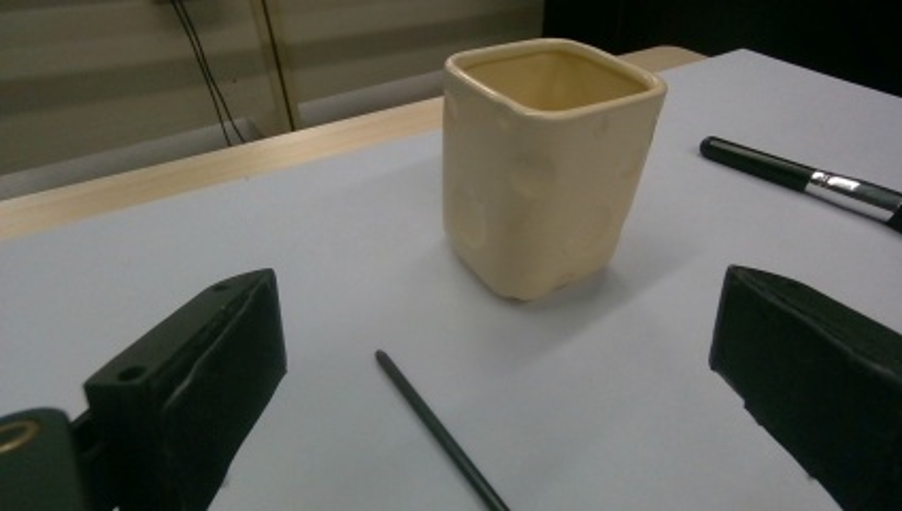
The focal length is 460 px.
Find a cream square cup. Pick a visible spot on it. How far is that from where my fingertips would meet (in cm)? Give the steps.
Where the fingertips would meet: at (491, 286), depth ≈ 11.4 cm
Cream square cup: at (562, 207), depth ≈ 20.3 cm
Ahead = object depth - fingertip depth = 20.3 - 11.4 = 8.9 cm
Right of the fingertips ≈ 3.9 cm
Down from the fingertips ≈ -2.9 cm
Distance = sqrt(ahead^2 + right^2 + down^2) = sqrt(8.9^2 + 3.9^2 + (-2.9)^2) = 10.1 cm
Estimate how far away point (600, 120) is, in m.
0.18
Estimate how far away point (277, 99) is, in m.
1.36
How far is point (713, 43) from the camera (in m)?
1.13
